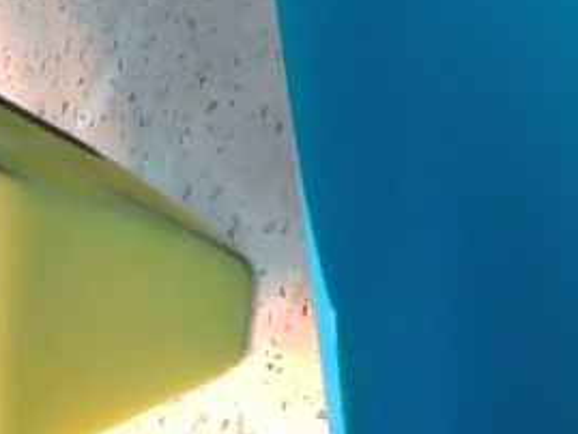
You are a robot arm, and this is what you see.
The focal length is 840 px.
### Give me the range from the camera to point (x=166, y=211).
Approx. 4.6 in.

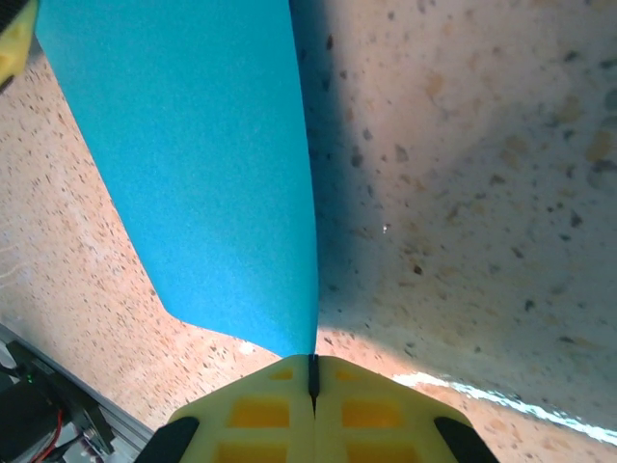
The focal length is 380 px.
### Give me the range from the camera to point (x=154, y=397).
Approx. 9.1 in.

